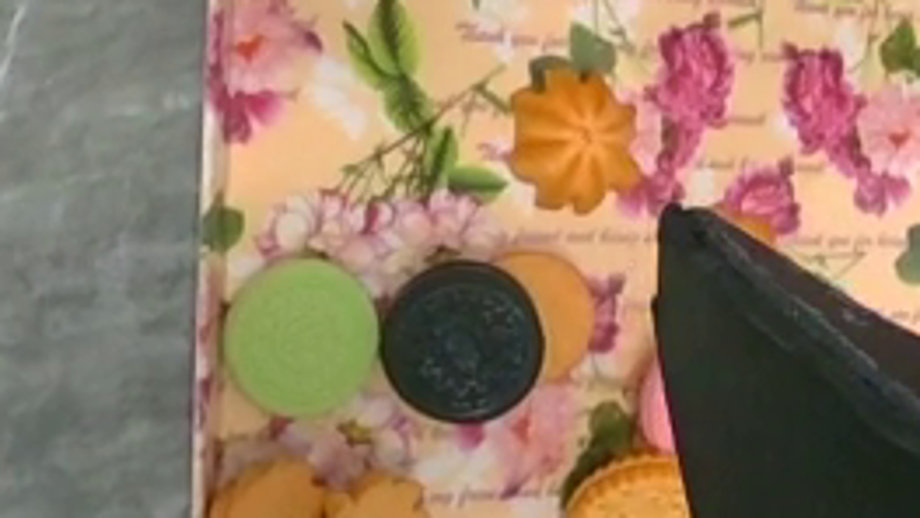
1. In the camera view, which way is the black disc located at x=463, y=334 from the floral rectangular tray located at x=844, y=82: left or right?
Left.
2. Could you check if the floral rectangular tray located at x=844, y=82 is to the left or right of the round green disc located at x=299, y=320 in this image?
Right.
3. Is the 1.8 cm opening of the gripper too small for the round green disc located at x=299, y=320? Return a boolean.
True
4. Is the black disc located at x=463, y=334 under 8 cm across? Return a boolean.
True
5. To be placed on the black disc located at x=463, y=334, does the floral rectangular tray located at x=844, y=82 have to go down or up in the frame?
Down.
